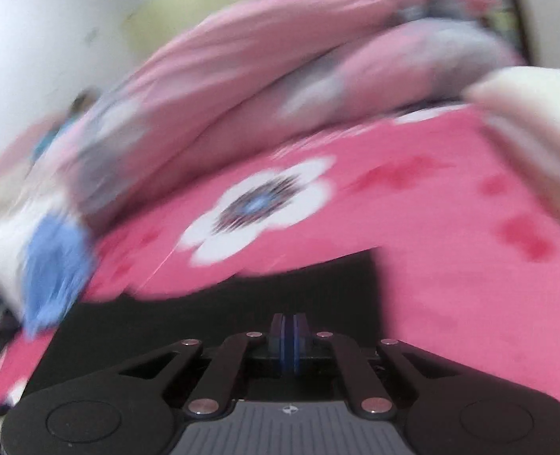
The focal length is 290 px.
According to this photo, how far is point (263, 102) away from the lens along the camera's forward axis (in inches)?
23.02

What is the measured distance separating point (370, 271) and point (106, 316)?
0.332 meters

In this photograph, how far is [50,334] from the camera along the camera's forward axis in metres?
0.365

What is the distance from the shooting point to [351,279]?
0.744ft

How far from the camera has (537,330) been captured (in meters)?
0.124

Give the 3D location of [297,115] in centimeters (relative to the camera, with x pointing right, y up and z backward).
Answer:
(3.4, 23.0, -57.9)

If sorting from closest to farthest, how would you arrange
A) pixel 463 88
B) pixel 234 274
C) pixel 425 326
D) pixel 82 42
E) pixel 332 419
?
pixel 332 419 → pixel 425 326 → pixel 234 274 → pixel 463 88 → pixel 82 42

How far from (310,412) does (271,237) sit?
0.976 ft

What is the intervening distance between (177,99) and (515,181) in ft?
1.894

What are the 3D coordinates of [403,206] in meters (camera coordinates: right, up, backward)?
(0.132, 0.024, -0.299)

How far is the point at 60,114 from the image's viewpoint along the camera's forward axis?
129.4cm

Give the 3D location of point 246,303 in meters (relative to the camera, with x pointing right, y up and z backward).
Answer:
(-0.030, -0.067, -0.256)

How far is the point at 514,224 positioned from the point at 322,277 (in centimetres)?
18.7

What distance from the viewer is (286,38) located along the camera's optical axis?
1.635 feet

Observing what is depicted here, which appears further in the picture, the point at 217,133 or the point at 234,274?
the point at 217,133

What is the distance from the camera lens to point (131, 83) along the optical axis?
1.736ft

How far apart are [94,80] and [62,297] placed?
6.037ft

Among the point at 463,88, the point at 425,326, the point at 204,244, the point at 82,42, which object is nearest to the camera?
the point at 425,326

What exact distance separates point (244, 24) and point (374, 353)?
1.911ft

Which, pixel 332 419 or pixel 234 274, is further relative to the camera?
pixel 234 274

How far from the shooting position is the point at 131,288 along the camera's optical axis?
38.8cm

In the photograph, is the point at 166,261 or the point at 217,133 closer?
the point at 166,261

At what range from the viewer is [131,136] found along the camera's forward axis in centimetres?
55.6
